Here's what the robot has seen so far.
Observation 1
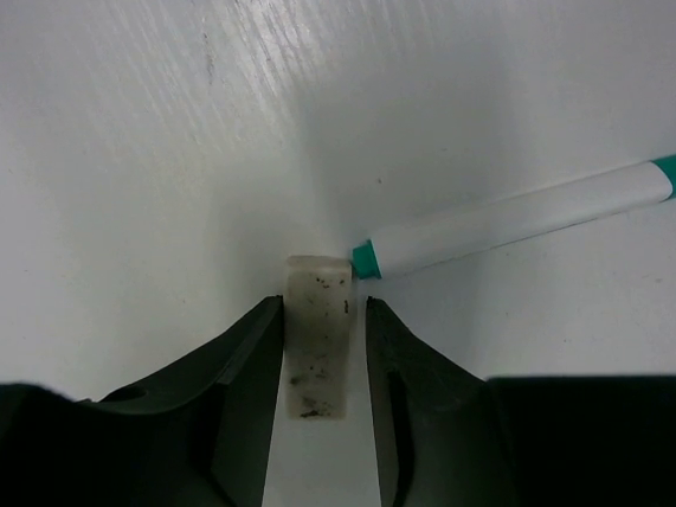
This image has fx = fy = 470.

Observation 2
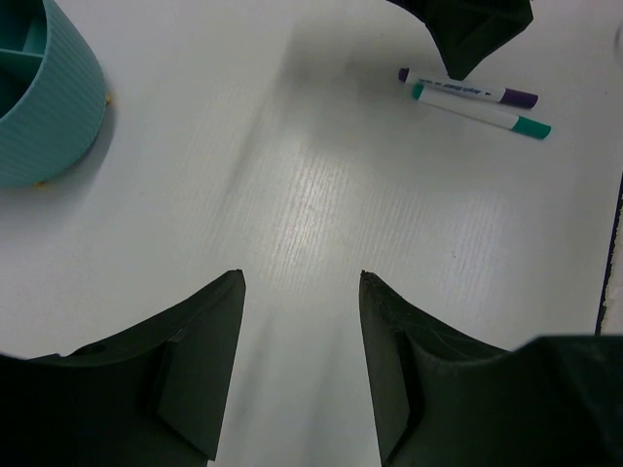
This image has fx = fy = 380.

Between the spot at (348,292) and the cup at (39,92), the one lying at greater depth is the spot at (348,292).
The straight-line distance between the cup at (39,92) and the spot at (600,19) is 467 mm.
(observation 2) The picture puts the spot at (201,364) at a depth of 100 mm.
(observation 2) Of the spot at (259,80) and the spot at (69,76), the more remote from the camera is the spot at (259,80).
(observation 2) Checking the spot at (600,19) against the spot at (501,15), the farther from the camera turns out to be the spot at (600,19).
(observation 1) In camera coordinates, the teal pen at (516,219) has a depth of 140 mm.
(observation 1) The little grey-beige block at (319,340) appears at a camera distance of 143 mm.
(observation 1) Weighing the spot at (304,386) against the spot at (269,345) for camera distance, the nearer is the spot at (269,345).
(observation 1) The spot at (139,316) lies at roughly 152 mm from the camera.
